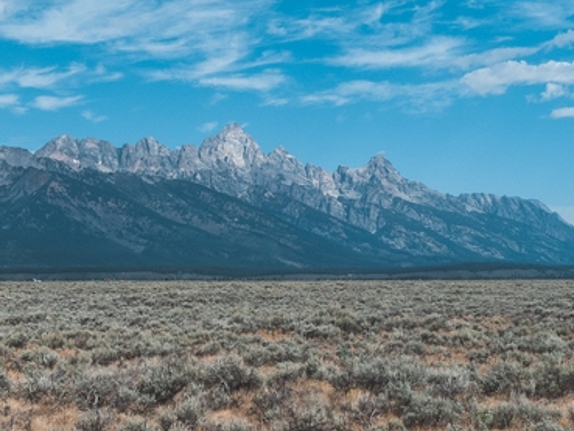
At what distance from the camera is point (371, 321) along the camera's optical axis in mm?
32638

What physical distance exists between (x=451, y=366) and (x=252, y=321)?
13.6 meters

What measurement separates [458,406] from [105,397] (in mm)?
7490

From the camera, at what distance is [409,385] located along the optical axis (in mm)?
15935

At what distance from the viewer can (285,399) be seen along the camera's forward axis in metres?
14.9

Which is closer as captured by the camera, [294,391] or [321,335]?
[294,391]

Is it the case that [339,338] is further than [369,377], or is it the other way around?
[339,338]

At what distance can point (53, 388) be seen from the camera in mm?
15479

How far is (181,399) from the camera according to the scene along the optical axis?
1470 cm

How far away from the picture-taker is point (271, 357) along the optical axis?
2077 centimetres

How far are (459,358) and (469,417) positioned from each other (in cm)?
844

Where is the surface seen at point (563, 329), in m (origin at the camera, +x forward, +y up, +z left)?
(29.53, -4.71, -10.89)

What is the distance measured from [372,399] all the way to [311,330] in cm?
1309

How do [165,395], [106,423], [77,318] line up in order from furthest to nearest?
[77,318] → [165,395] → [106,423]

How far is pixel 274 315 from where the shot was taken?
1385 inches

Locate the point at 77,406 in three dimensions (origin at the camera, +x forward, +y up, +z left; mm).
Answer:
(14447, -4251, 4634)

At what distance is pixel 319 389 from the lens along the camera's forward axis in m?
16.6

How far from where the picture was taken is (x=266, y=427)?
520 inches

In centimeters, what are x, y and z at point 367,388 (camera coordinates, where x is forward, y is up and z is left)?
(1678, -419, -191)

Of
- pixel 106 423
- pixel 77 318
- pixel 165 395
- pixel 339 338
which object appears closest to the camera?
pixel 106 423

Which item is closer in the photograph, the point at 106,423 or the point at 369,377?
the point at 106,423

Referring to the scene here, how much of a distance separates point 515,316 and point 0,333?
25165 mm

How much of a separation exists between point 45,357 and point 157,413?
746cm
